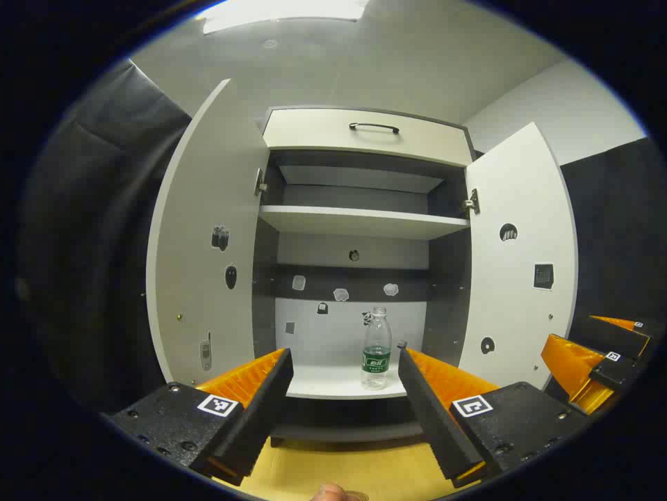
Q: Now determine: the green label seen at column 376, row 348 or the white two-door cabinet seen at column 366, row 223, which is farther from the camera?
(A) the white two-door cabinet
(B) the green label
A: A
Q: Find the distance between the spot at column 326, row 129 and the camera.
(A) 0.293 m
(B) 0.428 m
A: B
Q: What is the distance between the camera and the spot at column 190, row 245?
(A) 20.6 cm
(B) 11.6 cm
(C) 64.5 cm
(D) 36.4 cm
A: A
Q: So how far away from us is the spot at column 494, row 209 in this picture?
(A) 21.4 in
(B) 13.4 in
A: B
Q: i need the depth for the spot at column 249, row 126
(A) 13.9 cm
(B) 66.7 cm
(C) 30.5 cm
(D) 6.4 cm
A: C
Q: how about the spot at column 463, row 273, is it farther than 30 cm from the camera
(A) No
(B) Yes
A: B
